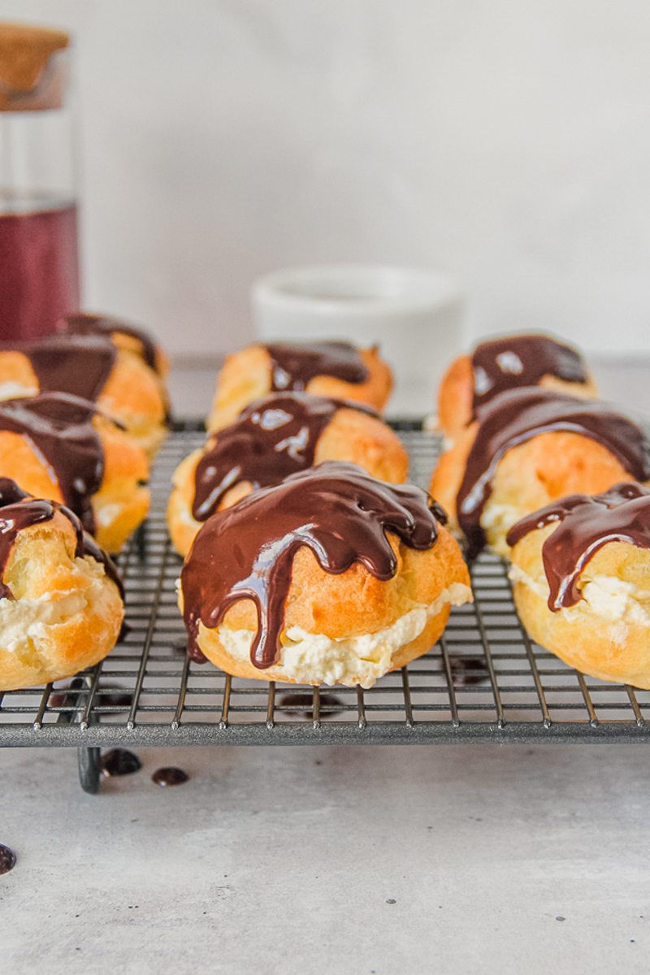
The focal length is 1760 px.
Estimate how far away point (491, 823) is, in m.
0.442
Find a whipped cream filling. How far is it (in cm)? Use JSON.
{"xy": [346, 650], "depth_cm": 43.6}
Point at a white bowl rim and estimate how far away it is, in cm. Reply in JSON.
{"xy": [348, 275], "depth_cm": 72.8}
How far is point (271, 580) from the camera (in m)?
0.430
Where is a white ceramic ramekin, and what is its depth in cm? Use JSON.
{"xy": [368, 318], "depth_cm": 65.8}
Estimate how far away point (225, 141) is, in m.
0.768
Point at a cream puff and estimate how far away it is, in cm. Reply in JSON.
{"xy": [322, 578], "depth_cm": 43.0}
